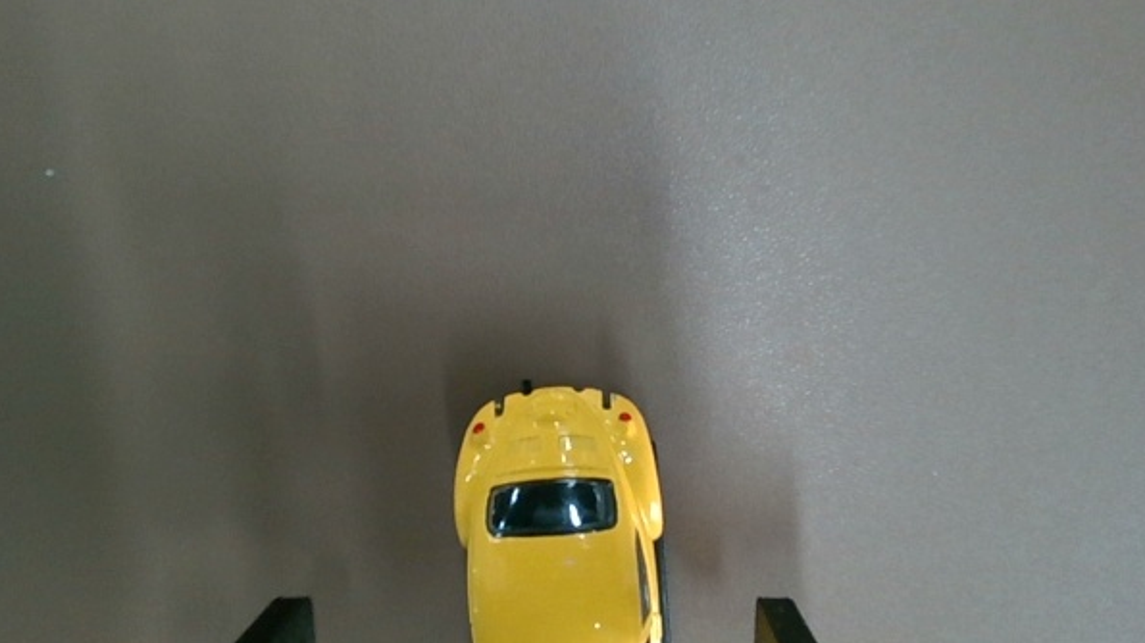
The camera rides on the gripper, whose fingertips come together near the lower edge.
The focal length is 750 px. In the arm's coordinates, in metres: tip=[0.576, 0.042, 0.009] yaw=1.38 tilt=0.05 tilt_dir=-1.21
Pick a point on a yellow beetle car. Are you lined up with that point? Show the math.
Yellow beetle car: pixel (568, 601)
Going straight down, the gripper lands at: (536, 611)
Gap right in the picture ≈ 0.008 m
Gap up in the picture ≈ 0.009 m
Picture right, in the arm's axes = (cos(yaw), sin(yaw)) = (cos(1.38), sin(1.38)) = (0.190, 0.982)
Picture up, in the arm's axes = (-sin(yaw), cos(yaw)) = (-0.982, 0.190)
Move = gap right × picture right + gap up × picture up = 0.008 × (0.190, 0.982) + 0.009 × (-0.982, 0.190) = (-0.007, 0.010) m
Target = tip + move = (0.576, 0.042) + (-0.007, 0.010) = (0.569, 0.052) m
Distance to move = √((-0.007)² + 0.010²) = 0.012 m
Lined up (within 0.02 m)? 0.012 < 0.02, so yes
